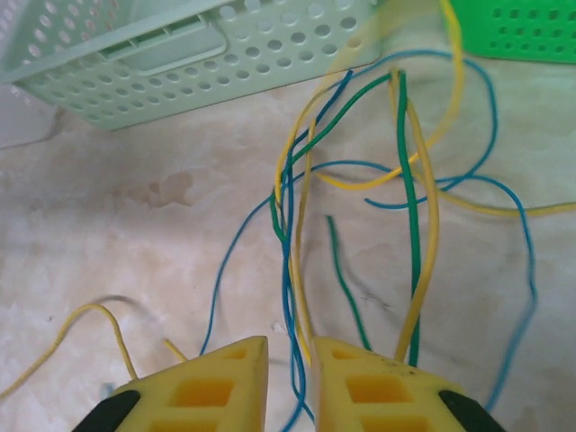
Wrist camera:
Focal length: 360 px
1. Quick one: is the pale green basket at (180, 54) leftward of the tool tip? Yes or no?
yes
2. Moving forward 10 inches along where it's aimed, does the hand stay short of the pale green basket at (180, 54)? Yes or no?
no
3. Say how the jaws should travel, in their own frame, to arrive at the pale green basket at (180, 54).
2.6 inches to the left / 2.8 inches up / 6.7 inches forward
